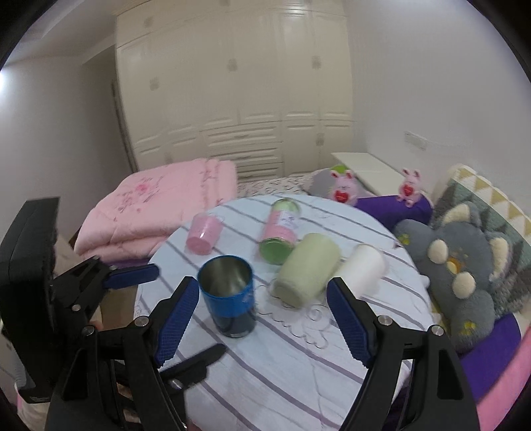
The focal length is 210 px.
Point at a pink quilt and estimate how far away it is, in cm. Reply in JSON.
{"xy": [129, 223], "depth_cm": 83.0}
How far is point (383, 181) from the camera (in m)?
1.178
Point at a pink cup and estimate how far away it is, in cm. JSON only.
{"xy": [205, 229], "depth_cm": 39.8}
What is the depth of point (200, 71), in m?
1.445
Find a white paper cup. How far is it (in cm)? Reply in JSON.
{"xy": [362, 271], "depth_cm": 27.0}
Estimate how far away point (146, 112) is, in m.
1.598
